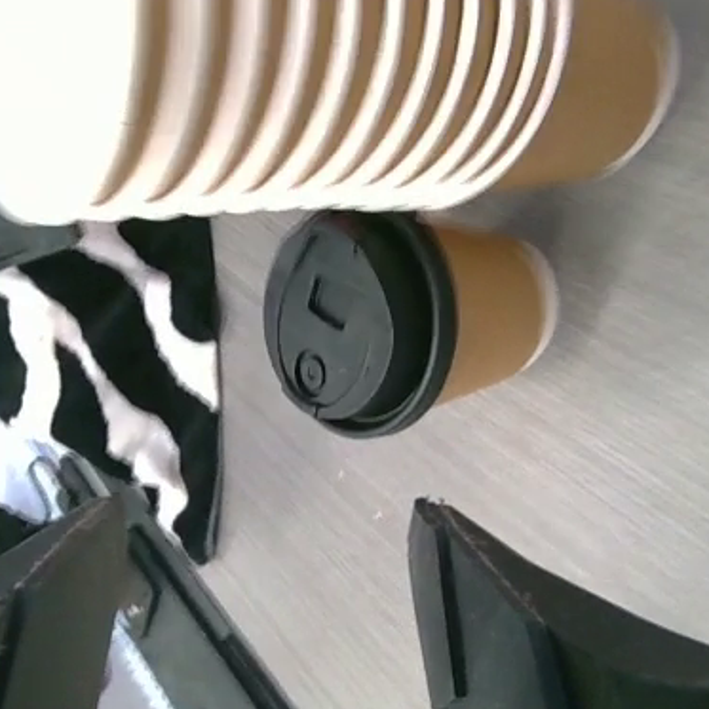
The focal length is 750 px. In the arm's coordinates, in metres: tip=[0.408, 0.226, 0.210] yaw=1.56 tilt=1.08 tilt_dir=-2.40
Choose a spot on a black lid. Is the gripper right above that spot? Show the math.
Black lid: pixel (358, 308)
Spot straight below the gripper: (695, 422)
Offset right in the image ≈ -0.069 m
Offset up in the image ≈ 0.039 m
Image right, in the arm's axes = (cos(yaw), sin(yaw)) = (cos(1.56), sin(1.56)) = (0.011, 1.000)
Image up, in the arm's axes = (-sin(yaw), cos(yaw)) = (-1.000, 0.011)
Move = offset right * image right + offset up * image up = -0.069 * (0.011, 1.000) + 0.039 * (-1.000, 0.011) = (-0.040, -0.069) m
Goal = tip + move = (0.408, 0.226) + (-0.040, -0.069) = (0.368, 0.157) m
Length of the move = sqrt((-0.040)^2 + (-0.069)^2) = 0.080 m
Lined up (within 0.02 m)? 0.080 >= 0.02, so no
